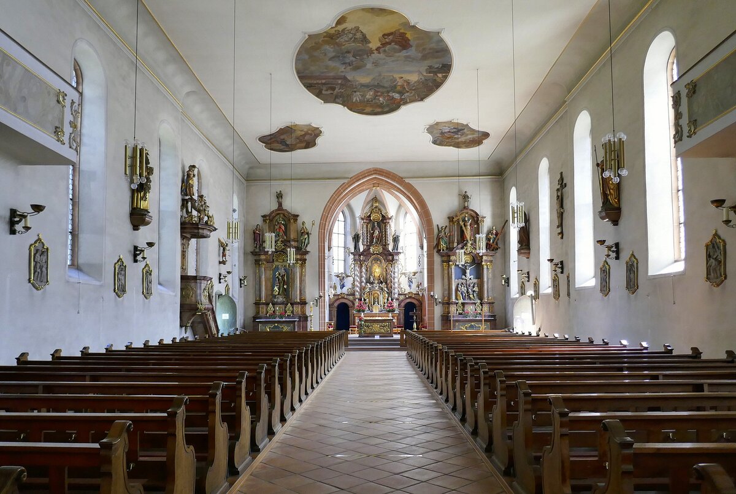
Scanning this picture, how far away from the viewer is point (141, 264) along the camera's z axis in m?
12.9

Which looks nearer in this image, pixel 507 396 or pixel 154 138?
pixel 507 396

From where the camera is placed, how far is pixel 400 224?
1287 inches

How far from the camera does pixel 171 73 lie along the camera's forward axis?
46.9 ft

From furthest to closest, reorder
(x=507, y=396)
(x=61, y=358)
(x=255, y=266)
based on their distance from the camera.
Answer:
(x=255, y=266), (x=61, y=358), (x=507, y=396)

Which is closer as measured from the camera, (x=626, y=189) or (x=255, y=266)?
(x=626, y=189)

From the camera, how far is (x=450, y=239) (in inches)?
942

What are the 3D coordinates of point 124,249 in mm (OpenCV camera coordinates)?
(-5044, 51, 12062)

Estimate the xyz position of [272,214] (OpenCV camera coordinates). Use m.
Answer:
(-3.97, -1.34, 24.12)

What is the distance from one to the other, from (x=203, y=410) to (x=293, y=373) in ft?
11.7

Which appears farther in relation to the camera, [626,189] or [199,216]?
[199,216]

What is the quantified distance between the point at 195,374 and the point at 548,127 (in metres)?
14.5

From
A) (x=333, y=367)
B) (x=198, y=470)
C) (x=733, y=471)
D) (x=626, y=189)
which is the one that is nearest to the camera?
(x=733, y=471)

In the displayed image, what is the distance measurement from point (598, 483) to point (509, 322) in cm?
1963

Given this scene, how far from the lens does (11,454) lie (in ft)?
9.21

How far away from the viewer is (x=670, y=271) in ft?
32.7

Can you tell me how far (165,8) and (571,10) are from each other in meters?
8.06

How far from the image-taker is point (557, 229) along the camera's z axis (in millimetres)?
16203

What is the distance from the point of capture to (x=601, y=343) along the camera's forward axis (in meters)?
12.3

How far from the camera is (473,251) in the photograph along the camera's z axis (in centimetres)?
2334

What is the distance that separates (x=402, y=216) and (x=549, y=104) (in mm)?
16601

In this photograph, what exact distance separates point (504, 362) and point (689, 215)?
460cm

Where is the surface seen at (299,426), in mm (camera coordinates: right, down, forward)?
(-823, 2144, 6957)
